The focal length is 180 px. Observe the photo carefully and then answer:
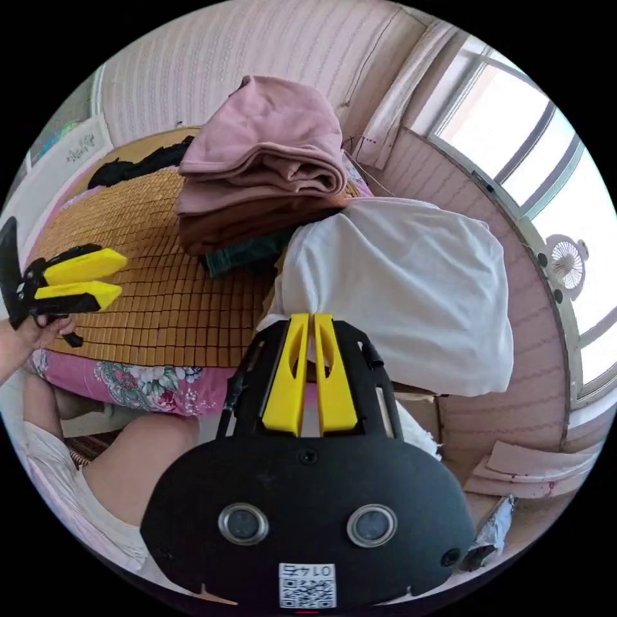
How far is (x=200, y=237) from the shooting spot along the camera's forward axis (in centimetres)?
20.0

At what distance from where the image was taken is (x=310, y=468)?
0.04m

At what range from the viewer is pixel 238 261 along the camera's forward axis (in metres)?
0.30
